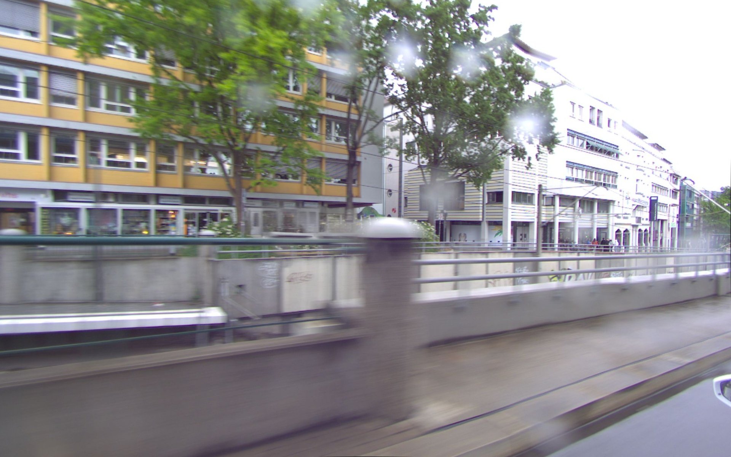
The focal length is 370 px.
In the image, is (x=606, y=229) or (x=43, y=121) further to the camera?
(x=606, y=229)

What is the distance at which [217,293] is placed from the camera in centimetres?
1128

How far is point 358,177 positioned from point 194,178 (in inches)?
509

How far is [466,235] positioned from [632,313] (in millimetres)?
35531

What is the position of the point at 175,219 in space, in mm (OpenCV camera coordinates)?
(-13047, -790, 25406)

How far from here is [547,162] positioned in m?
41.3

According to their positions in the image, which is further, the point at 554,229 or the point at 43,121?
the point at 554,229

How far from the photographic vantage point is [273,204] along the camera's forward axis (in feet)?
96.1

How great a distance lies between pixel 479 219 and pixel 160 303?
3510 cm

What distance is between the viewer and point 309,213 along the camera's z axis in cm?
3399

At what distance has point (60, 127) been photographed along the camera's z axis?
21.6 metres

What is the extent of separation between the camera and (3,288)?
972cm

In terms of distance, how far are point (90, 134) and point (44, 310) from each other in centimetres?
1676

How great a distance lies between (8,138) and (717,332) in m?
36.1

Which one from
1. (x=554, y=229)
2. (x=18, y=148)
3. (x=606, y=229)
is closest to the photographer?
(x=18, y=148)

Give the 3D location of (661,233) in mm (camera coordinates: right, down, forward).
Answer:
(58912, 368, 75196)

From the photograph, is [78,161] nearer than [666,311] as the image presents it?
No

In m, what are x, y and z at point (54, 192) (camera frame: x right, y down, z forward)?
(-18.58, -2.23, 22.20)

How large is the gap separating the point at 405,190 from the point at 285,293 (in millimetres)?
37804

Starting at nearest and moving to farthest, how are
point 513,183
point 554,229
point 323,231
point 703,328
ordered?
point 703,328
point 323,231
point 513,183
point 554,229

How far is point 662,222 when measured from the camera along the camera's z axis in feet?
246

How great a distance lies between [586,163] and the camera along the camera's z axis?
43937mm

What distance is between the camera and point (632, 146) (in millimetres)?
56596
